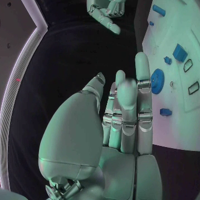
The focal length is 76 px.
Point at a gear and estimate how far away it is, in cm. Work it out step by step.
Pixel: (158, 80)
Edge pixels: (157, 68), (157, 94)
Size in pixels = 94 − 68 = 26 px
Actual size ≈ 6.2 cm
Distance from the camera = focal length × actual size / size in pixels = 76 × 6.2 / 26 = 18.1 cm
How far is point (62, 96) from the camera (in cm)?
65.8
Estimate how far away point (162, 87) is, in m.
0.159
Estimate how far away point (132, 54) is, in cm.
63.6
